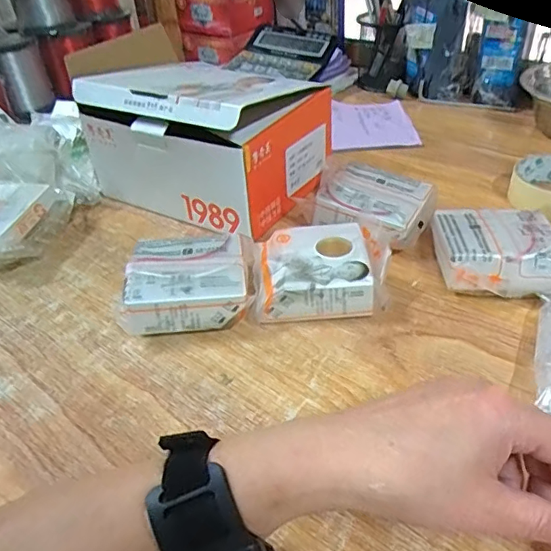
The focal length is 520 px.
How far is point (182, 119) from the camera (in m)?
0.463
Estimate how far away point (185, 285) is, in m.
0.387
